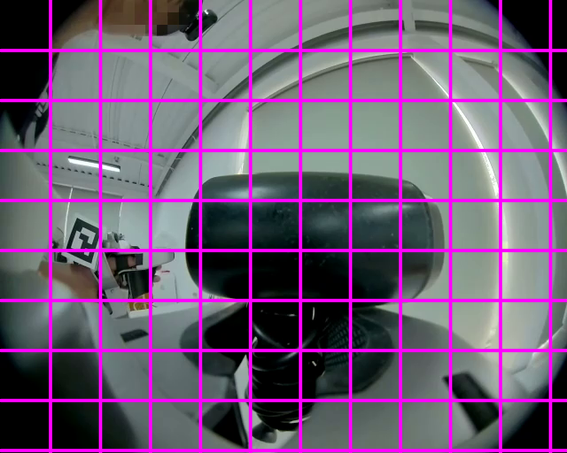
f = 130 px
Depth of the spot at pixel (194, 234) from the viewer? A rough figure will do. About 7 centimeters.
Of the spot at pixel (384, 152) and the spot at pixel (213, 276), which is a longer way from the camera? The spot at pixel (384, 152) is further.
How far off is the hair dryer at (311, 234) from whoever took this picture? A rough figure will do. The camera is 6 centimeters from the hair dryer at (311, 234).
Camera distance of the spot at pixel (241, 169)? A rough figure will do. Its depth is about 102 centimeters.
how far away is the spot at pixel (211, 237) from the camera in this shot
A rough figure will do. I'd say 6 centimeters.
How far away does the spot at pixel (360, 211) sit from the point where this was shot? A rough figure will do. 6 centimeters from the camera.
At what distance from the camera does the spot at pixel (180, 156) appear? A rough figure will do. Looks like 179 centimeters.
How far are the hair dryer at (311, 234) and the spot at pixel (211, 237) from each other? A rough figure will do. Roughly 5 centimeters in a straight line.
